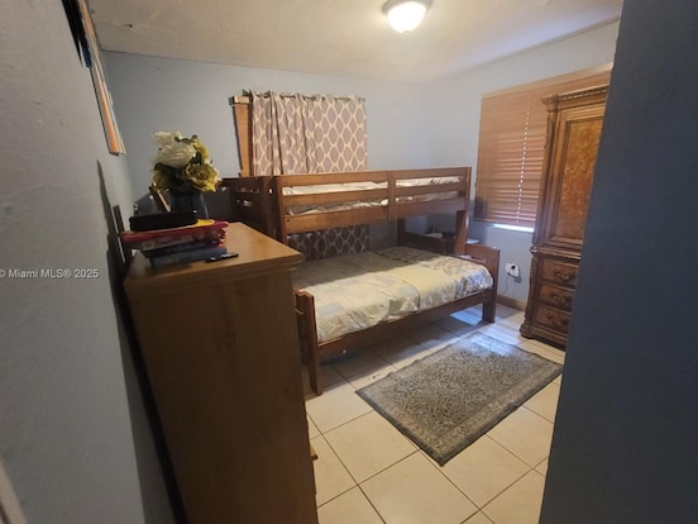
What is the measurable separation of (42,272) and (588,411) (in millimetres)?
964

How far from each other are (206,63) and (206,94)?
0.73 ft

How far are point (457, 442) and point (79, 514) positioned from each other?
5.41 ft

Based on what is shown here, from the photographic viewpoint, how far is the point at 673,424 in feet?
1.87

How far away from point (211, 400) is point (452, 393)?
60.6 inches

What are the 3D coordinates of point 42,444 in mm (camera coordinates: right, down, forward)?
(-252, 150, 257)

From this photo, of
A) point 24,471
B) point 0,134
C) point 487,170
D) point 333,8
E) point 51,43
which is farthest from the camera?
point 487,170

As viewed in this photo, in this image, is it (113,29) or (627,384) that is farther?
(113,29)

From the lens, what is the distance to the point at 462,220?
3.03m

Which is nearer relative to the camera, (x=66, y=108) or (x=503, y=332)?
(x=66, y=108)

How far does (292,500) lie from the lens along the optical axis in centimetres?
98

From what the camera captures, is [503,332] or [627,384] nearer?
[627,384]

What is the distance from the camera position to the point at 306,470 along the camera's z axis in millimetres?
984

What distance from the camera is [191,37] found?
2.16 m

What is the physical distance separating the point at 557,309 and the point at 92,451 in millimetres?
2713

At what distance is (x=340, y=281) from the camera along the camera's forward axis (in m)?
2.50

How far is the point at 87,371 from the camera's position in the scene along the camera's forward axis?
40 centimetres

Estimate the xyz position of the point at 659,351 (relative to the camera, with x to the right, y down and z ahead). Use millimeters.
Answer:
(537, 156, 575)

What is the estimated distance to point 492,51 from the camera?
270 cm

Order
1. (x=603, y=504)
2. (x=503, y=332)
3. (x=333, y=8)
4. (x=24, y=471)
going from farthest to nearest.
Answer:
(x=503, y=332), (x=333, y=8), (x=603, y=504), (x=24, y=471)

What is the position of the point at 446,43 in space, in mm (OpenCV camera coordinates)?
(709, -1582, 2471)

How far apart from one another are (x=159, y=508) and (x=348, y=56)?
2921mm

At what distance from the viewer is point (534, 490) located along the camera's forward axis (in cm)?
136
